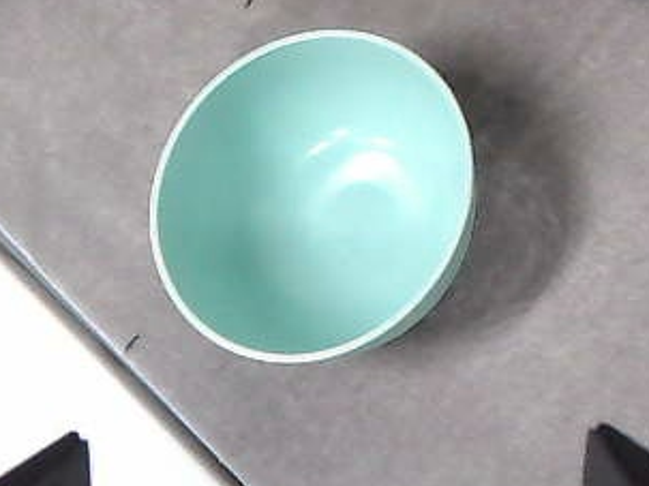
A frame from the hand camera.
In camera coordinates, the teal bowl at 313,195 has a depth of 0.38 meters.
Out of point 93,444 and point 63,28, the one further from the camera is point 63,28.
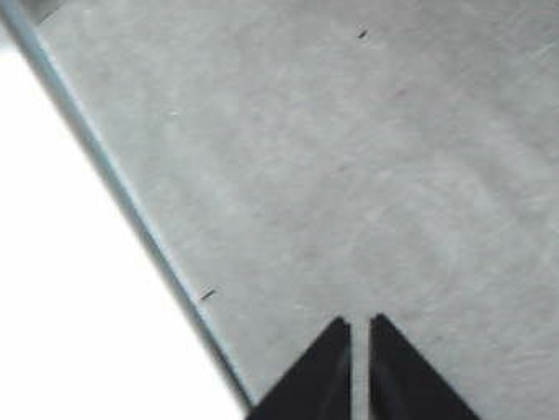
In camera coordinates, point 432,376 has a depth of 0.10 meters.
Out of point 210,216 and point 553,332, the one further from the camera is point 210,216.
